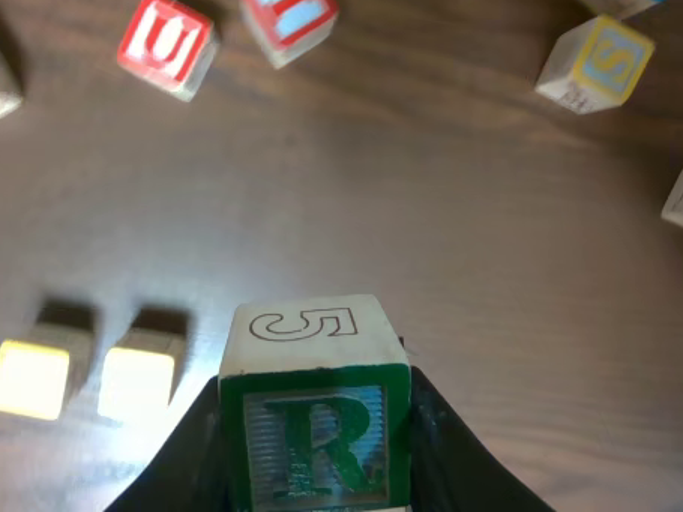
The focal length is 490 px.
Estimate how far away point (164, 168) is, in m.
0.237
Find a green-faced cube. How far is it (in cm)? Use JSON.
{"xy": [314, 371], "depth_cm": 7.6}
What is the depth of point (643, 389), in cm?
26.6
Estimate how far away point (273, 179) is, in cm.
24.1
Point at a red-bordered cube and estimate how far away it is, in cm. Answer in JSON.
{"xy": [170, 44], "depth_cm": 20.2}
